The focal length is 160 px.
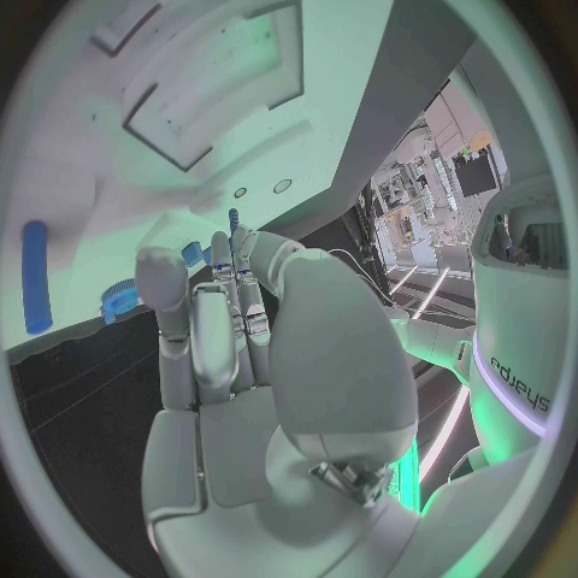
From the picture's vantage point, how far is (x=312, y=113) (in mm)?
93

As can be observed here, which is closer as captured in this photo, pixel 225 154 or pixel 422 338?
pixel 225 154

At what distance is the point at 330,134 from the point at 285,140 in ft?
0.173

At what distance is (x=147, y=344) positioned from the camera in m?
0.663

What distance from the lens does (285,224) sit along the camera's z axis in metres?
0.347

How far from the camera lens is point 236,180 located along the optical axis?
4.76 inches

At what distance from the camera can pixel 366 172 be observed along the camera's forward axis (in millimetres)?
277

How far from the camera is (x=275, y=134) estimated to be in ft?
0.314

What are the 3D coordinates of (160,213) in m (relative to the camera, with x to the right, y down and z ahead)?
(-0.097, -0.047, 0.103)

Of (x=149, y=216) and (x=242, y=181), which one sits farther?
(x=242, y=181)

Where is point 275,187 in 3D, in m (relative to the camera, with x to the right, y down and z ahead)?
(-0.009, -0.089, 0.167)

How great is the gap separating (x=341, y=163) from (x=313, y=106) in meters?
0.127

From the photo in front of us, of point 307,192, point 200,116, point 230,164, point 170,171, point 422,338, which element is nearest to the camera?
point 200,116

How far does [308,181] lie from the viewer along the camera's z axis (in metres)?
0.199

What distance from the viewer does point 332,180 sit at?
240mm

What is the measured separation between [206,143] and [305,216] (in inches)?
12.93

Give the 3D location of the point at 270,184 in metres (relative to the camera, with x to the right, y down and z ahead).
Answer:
(-0.013, -0.087, 0.158)

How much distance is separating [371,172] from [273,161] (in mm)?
279

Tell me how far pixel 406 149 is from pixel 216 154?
10.826 feet

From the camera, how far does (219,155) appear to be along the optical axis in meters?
0.089

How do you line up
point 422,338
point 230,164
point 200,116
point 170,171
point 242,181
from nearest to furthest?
point 200,116 → point 170,171 → point 230,164 → point 242,181 → point 422,338

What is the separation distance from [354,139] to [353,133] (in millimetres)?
14

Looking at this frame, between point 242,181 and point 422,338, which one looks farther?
point 422,338
